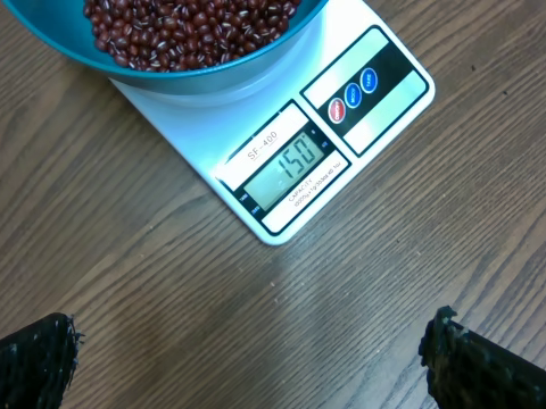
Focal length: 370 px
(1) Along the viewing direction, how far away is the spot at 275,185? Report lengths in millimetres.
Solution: About 228 mm.
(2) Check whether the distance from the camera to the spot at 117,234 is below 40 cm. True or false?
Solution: True.
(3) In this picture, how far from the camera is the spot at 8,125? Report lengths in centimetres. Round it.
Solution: About 24 cm.
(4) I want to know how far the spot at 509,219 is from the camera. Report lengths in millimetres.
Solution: About 253 mm.
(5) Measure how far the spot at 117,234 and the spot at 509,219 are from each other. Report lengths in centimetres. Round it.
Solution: About 26 cm.
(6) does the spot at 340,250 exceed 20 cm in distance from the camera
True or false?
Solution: True.
